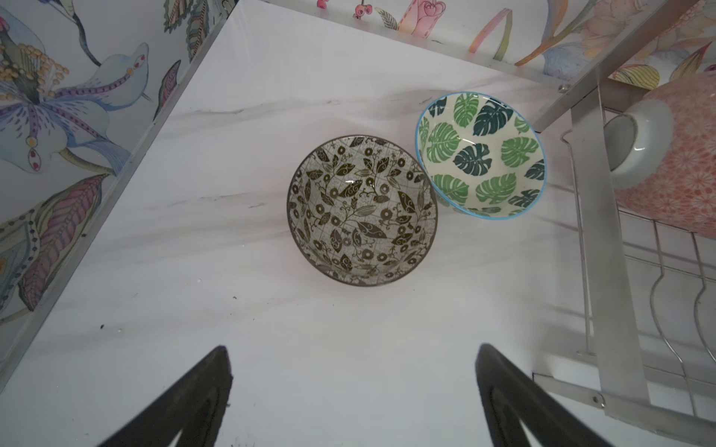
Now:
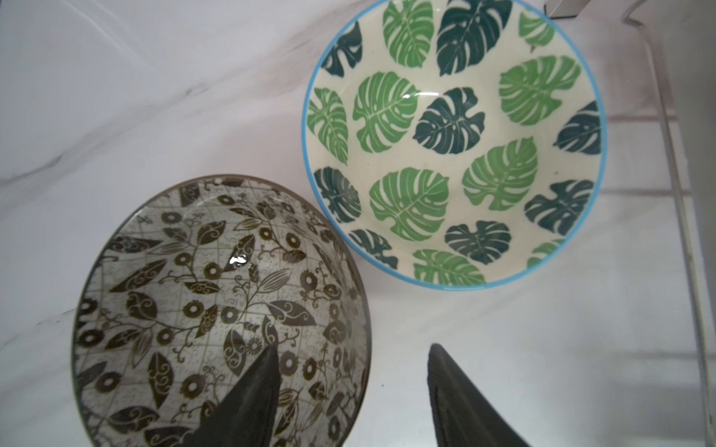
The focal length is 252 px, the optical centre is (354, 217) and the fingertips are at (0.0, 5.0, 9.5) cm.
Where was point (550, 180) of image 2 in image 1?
[521, 190]
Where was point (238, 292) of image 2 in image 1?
[342, 211]
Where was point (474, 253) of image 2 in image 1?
[483, 212]
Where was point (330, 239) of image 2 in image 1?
[422, 179]
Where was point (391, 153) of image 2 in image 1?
[440, 165]
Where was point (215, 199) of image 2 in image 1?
[365, 149]
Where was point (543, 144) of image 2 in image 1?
[519, 175]
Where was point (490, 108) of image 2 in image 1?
[495, 157]
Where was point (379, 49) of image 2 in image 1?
[450, 112]
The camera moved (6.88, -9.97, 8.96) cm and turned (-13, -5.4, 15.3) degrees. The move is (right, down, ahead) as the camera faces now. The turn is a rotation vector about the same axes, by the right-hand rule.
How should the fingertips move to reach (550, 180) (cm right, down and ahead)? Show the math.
In image 1: (521, 190)
Lens distortion: small
Corrected for the turn = (521, 190) rotated by (13, 5.4, -15.3) degrees = (549, 71)
Disparity in y = 71 - 180 = -109 px
Pixels from centre = 71 - 217 = -146 px
Depth = (focal length * move down - pixels from centre * move ahead) / disparity = (252 * (-9.97) - (-146) * 8.96) / (-109) = (-2512.44 - (-1308.16)) / (-109) = -1204.28 / (-109) = 11.0 cm
Right of the camera = (x - centre x) * depth / focal length = (550 - 354) * 11.0 / 252 = 8.6 cm
Down from the camera = (y - centre y) * depth / focal length = (180 - 217) * 11.0 / 252 = -1.6 cm
From the fingertips = (right, down, depth) - fingertips = (8.6, -1.6, 11.0) - (0.0, 5.0, 9.5) = (8.6, -6.6, 1.5) cm
Is that point where the fingertips would close? no
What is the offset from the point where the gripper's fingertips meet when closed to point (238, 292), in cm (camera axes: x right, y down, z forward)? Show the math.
In image 1: (342, 211)
Lens distortion: small
Corrected for the turn = (342, 211) rotated by (13, 5.4, -15.3) degrees = (357, 153)
Disparity in y = 153 - 292 = -139 px
Pixels from centre = 153 - 217 = -64 px
Depth = (focal length * move down - pixels from centre * move ahead) / disparity = (252 * (-9.97) - (-64) * 8.96) / (-139) = (-2512.44 - (-573.44)) / (-139) = -1939 / (-139) = 13.9 cm
Right of the camera: about -6.5 cm
Down from the camera: about 3.9 cm
From the fingertips = (right, down, depth) - fingertips = (-6.5, 3.9, 13.9) - (0.0, 5.0, 9.5) = (-6.5, -1.1, 4.4) cm
Is that point where the fingertips would close? no
